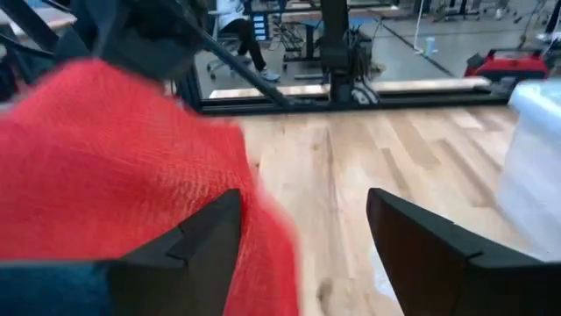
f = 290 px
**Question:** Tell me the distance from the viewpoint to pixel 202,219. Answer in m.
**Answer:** 0.077 metres

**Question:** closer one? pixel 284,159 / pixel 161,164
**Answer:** pixel 161,164

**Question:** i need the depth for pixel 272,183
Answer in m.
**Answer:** 0.460 metres

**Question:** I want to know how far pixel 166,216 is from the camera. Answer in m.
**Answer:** 0.107 metres

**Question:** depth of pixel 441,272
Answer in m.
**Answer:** 0.066 metres

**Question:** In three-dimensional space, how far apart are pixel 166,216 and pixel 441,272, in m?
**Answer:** 0.091 metres

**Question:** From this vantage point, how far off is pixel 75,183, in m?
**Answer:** 0.102 metres

